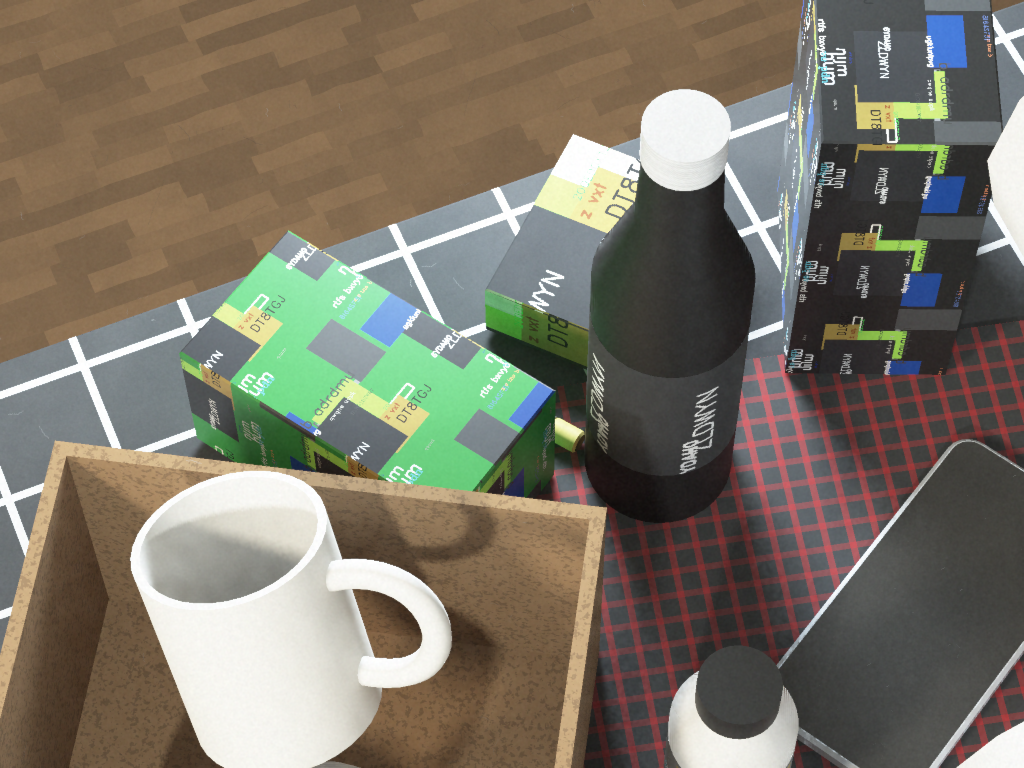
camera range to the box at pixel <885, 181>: 40.4 inches
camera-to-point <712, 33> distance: 94.3 inches
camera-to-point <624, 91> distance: 93.1 inches
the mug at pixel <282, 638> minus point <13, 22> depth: -58.9 inches
